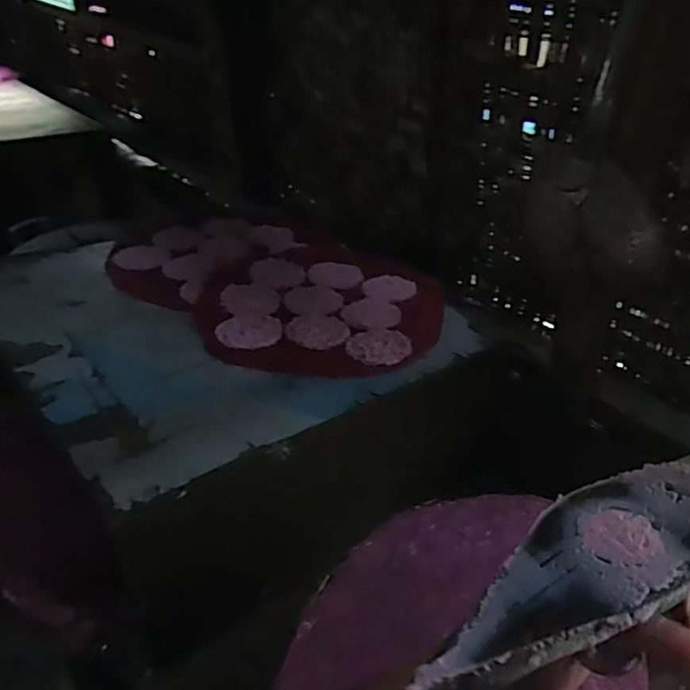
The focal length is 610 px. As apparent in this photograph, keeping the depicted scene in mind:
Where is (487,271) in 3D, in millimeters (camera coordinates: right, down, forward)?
(254, -130, 1073)

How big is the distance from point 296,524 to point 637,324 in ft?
1.864

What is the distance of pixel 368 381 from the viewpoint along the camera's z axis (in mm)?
714

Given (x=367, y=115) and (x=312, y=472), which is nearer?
(x=312, y=472)

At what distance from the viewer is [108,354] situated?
2.459ft

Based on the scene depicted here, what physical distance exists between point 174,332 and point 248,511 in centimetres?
27.0

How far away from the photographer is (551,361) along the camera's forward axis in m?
0.850

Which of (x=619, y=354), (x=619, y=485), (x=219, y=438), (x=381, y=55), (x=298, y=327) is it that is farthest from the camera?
(x=381, y=55)

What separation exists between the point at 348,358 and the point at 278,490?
0.624 feet

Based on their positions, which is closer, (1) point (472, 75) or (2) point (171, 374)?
(2) point (171, 374)

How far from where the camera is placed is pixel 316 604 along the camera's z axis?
1.598 ft

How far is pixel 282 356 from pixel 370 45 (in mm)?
626

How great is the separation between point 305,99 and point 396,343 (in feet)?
2.412

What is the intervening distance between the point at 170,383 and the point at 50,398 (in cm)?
12.0

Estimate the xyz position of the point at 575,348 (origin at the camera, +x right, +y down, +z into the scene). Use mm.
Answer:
(324, 5, 823)

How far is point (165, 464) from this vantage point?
1.951ft

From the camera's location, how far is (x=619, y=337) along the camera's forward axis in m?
0.888

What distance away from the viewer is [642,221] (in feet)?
2.061

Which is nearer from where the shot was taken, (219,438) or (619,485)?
(619,485)

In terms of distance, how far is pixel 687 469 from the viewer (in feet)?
0.942

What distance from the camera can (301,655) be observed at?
0.451 meters

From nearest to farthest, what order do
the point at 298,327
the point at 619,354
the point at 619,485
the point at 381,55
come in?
the point at 619,485
the point at 298,327
the point at 619,354
the point at 381,55

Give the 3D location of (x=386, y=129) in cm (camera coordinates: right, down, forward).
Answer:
(8.0, -38.9, 114.3)
